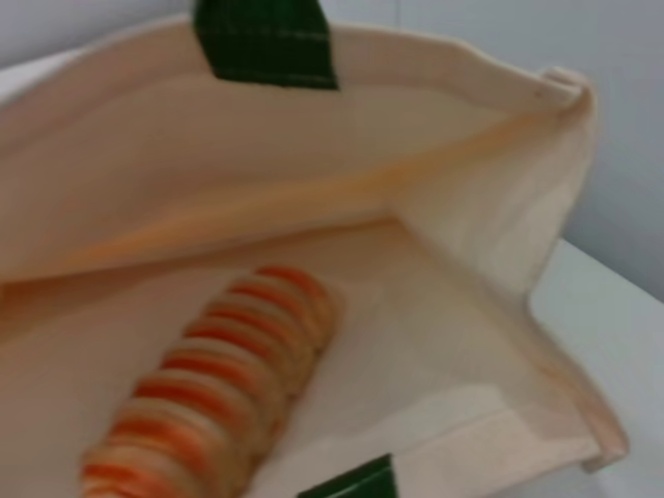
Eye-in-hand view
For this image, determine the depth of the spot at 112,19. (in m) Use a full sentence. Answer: In camera coordinates, the spot at 112,19 has a depth of 0.723 meters.
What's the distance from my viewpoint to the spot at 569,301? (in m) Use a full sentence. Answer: The spot at 569,301 lies at roughly 0.325 meters from the camera.
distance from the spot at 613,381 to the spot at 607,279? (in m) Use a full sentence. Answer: The segment joining the spot at 613,381 and the spot at 607,279 has a length of 0.071 meters.
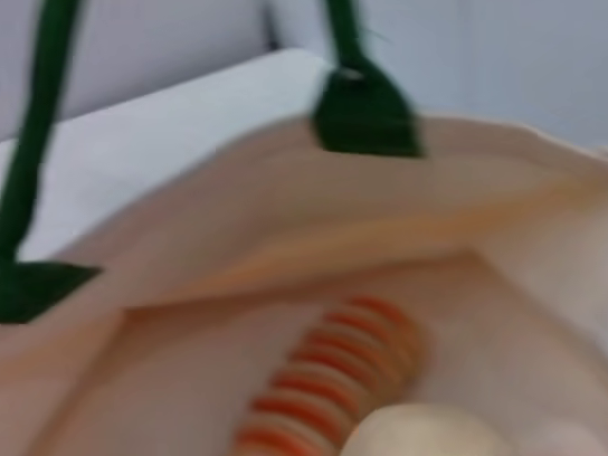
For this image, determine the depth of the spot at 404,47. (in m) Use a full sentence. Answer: In camera coordinates, the spot at 404,47 has a depth of 0.653 meters.
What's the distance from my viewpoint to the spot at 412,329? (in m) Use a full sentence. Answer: The spot at 412,329 lies at roughly 0.376 meters from the camera.
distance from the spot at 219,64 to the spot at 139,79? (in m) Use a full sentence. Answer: The segment joining the spot at 219,64 and the spot at 139,79 has a length of 0.107 meters.
